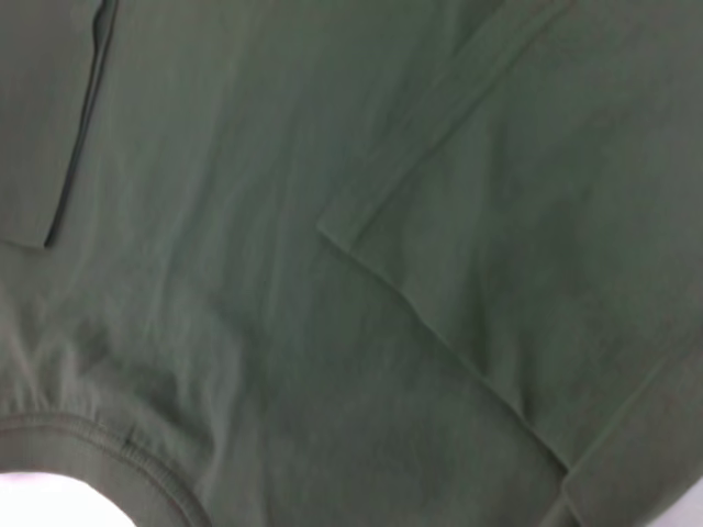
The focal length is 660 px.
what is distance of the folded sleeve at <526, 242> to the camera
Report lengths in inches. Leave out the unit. 9.1
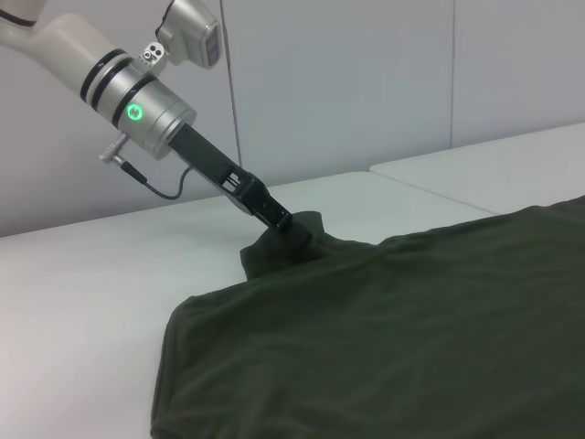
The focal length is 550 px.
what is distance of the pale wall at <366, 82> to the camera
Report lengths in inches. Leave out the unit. 34.9
